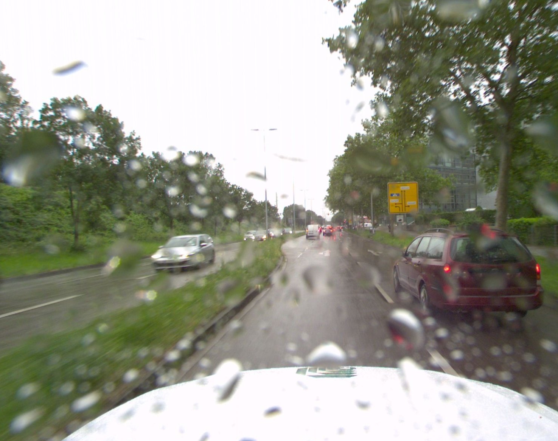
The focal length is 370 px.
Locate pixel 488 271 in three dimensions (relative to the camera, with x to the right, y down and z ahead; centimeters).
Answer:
(286, 68, 468)

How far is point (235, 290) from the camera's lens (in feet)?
24.1

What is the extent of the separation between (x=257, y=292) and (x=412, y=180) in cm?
2781

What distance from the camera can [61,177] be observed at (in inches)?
921

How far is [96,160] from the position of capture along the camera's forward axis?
85.1 feet

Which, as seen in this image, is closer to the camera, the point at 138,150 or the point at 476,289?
the point at 476,289

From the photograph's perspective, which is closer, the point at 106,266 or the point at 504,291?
the point at 504,291

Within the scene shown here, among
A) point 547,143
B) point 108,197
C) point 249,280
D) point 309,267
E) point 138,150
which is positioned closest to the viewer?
point 249,280

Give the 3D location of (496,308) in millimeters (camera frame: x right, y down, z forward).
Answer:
(2618, 1044, 4095)

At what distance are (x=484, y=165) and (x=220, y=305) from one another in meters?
14.3

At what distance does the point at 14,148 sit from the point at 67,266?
12980 mm

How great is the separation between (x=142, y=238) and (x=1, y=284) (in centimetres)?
2878

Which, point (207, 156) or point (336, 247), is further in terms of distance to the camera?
point (207, 156)

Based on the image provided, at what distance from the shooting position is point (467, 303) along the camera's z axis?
15.3 ft

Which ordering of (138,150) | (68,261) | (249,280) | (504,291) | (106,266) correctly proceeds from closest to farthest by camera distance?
(504,291), (249,280), (68,261), (106,266), (138,150)

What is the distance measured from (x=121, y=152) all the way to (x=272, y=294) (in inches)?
858

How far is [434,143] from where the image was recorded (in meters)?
17.6

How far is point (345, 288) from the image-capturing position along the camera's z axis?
9055mm

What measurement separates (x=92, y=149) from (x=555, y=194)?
42192mm

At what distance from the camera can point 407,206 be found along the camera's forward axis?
30.8m

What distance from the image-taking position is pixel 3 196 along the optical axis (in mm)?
33153

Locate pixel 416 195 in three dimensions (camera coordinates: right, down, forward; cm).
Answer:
(1202, -215, 3066)

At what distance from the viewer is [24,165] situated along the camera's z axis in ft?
97.6
